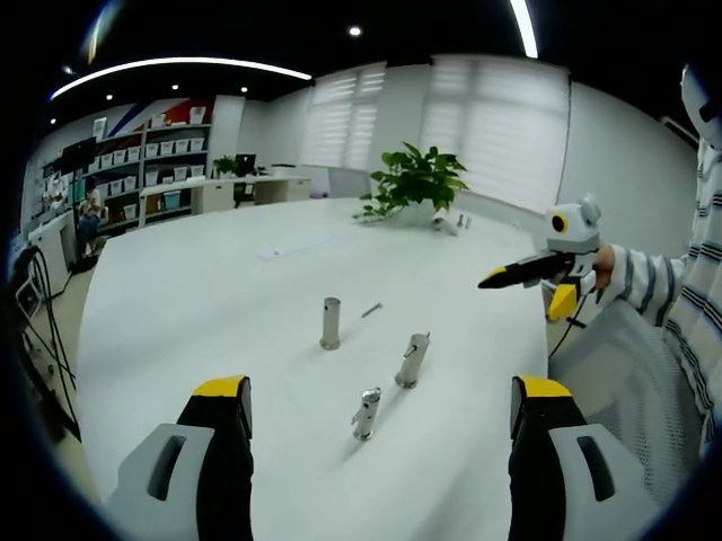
Operator: Give the depth of the spot at pixel <377, 321> relative to the camera. Tell me briefly.
Robot: 0.35 meters or so.
Operator: Which sits in front relative to the camera, the spot at pixel <421, 299> or the spot at pixel <526, 244>? Tell me briefly.
Robot: The nearer one is the spot at pixel <421, 299>.
Operator: Is it more than 6 meters from the camera to the spot at pixel <297, 120>? (yes/no)
Robot: no
Operator: Looking at this photo, what's the depth of the spot at pixel <292, 177>? Tell me briefly.
Robot: 2.98 meters or so.
Operator: distance camera the spot at pixel <482, 229>
Tell me briefly.
Robot: Depth: 1.28 meters.
Operator: Estimate the distance from the camera to the spot at pixel <255, 423>. Tell me briefly.
Robot: Looks like 0.17 meters.
Operator: Can you estimate how far the spot at pixel <482, 229> is from the spot at pixel <377, 321>? Tell me briefly.
Robot: Just about 1.17 meters.
